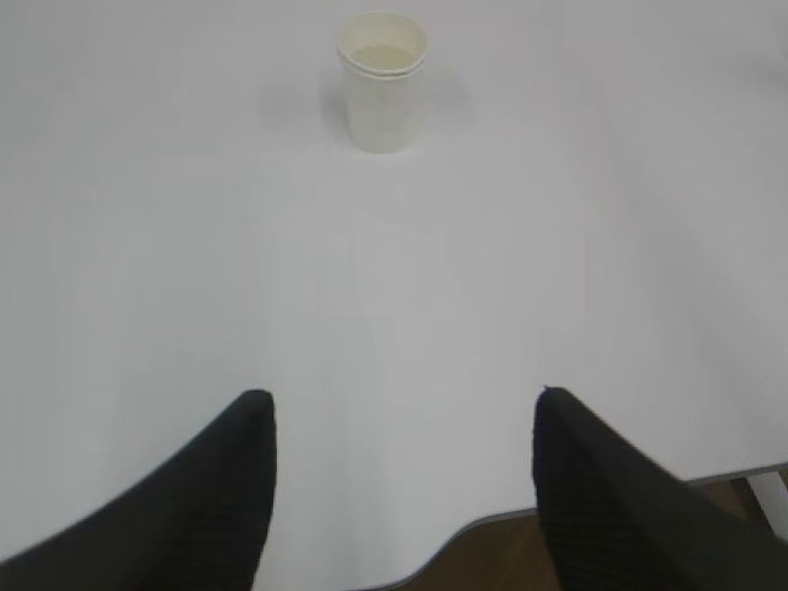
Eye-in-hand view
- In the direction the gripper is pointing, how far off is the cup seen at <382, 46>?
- ~0.419 metres
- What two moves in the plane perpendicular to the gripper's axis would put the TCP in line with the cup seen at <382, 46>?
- left 0.015 metres, then up 0.069 metres
